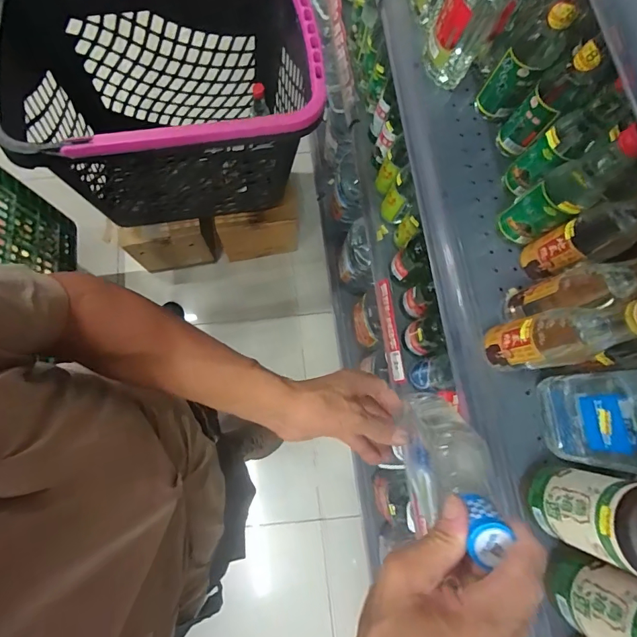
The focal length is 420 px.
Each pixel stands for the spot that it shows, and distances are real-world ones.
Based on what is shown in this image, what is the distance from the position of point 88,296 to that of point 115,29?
0.76 meters

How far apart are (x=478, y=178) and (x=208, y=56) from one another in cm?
68.8

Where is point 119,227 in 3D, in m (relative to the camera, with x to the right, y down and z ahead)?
(-0.554, -0.257, 1.081)

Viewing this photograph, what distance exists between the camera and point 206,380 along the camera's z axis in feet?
1.21

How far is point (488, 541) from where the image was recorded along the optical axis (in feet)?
0.91

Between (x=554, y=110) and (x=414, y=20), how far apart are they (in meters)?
0.27

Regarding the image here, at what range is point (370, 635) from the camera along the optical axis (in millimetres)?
264

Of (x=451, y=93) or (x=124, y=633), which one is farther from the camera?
(x=451, y=93)

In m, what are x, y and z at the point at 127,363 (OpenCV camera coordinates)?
(-0.169, 0.038, 0.355)

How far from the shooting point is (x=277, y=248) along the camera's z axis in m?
1.34

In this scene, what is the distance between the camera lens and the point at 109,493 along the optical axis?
11.22 inches

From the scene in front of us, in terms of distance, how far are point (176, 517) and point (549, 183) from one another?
1.605 feet

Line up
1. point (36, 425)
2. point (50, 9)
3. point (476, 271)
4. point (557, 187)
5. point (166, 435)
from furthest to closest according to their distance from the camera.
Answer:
point (50, 9) → point (476, 271) → point (557, 187) → point (166, 435) → point (36, 425)

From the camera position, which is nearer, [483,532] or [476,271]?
[483,532]

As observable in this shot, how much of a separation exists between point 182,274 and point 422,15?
3.452 feet

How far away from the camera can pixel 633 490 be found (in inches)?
15.36

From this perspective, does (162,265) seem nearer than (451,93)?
No

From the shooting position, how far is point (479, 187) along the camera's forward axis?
0.58 m

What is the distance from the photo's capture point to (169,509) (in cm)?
33.8

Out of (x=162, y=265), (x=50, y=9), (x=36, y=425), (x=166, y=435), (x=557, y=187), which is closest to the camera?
(x=36, y=425)

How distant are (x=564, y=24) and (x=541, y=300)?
292 millimetres

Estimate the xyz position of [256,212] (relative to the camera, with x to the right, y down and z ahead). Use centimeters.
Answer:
(-17.9, -30.4, 113.1)

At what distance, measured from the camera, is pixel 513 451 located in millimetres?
539
